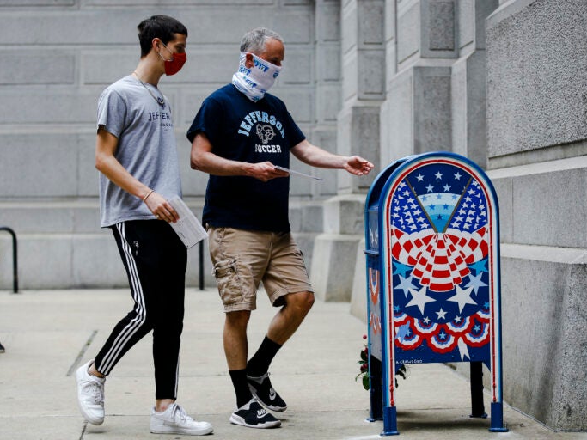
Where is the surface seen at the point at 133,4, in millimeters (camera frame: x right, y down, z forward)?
(-2184, -2941, 26446)

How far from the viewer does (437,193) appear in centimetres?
909

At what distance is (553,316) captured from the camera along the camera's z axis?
9.60 meters

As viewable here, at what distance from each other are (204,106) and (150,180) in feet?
1.96

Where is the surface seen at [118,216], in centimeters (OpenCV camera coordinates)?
(-86, -1, 946)

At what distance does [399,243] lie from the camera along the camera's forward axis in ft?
29.7

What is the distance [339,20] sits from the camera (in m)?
26.2

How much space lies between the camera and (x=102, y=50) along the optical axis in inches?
1036

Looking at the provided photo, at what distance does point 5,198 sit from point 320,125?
4.38 metres

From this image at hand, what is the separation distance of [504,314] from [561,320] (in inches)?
68.4

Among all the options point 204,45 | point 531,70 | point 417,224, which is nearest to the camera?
point 417,224

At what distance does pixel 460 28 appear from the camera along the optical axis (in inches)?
609

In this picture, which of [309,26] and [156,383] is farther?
[309,26]

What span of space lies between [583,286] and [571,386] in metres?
0.48

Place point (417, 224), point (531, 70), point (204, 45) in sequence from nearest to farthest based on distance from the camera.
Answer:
1. point (417, 224)
2. point (531, 70)
3. point (204, 45)

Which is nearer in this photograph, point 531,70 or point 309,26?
point 531,70

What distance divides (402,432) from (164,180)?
1.70m

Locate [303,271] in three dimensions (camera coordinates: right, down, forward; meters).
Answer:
(0.06, 0.27, 10.39)

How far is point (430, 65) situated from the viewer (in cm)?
1555

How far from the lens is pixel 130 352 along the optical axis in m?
14.7

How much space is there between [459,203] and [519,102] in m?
2.38

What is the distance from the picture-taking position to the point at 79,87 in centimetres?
2632
